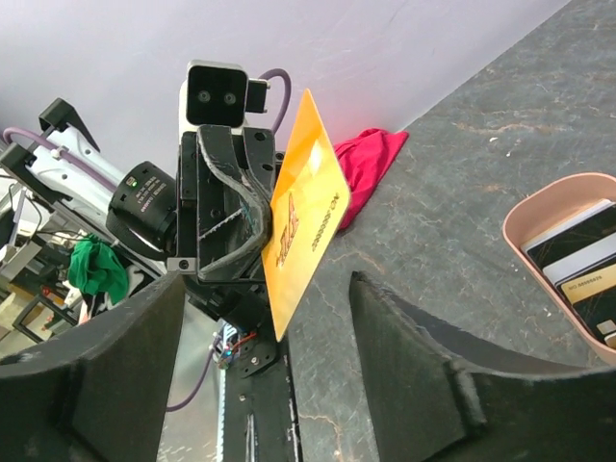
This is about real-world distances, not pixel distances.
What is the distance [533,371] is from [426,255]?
0.478 metres

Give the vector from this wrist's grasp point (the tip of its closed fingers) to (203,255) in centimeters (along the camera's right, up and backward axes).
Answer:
(-4.5, 0.3, -8.8)

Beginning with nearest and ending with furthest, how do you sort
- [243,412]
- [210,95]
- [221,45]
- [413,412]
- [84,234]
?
1. [413,412]
2. [210,95]
3. [243,412]
4. [221,45]
5. [84,234]

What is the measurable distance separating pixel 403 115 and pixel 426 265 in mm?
425

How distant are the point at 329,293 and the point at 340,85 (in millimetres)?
412

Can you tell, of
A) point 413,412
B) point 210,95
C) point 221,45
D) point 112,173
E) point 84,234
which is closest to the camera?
point 413,412

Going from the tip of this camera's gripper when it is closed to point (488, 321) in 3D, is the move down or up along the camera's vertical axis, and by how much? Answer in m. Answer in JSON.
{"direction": "down", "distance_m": 0.072}

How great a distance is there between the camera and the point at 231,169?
0.239m

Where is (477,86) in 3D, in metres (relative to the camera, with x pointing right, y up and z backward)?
(0.275, 0.237, -0.705)

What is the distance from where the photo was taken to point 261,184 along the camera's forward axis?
8.59 inches

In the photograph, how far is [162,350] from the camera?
0.116m

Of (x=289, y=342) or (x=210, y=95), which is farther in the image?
(x=289, y=342)

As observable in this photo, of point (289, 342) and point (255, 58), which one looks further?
point (255, 58)

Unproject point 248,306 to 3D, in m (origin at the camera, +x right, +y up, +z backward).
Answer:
(-0.090, -0.113, -0.619)

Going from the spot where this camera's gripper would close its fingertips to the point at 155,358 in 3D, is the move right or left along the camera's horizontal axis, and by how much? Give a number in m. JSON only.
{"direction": "left", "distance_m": 0.026}

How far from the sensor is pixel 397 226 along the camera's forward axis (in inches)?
23.67

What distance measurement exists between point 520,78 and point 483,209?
0.255 m

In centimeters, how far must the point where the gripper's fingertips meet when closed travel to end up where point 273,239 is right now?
3.3

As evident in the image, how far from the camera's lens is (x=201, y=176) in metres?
0.256

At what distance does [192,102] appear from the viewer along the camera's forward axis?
0.284m

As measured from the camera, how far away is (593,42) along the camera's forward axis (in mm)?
591

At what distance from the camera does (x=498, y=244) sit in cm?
47.5

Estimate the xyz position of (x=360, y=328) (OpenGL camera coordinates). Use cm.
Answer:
(1.7, -3.2, -13.7)

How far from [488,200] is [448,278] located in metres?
0.116

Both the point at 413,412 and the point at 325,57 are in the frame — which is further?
the point at 325,57

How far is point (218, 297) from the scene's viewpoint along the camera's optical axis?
583mm

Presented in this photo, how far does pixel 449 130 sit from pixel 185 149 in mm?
517
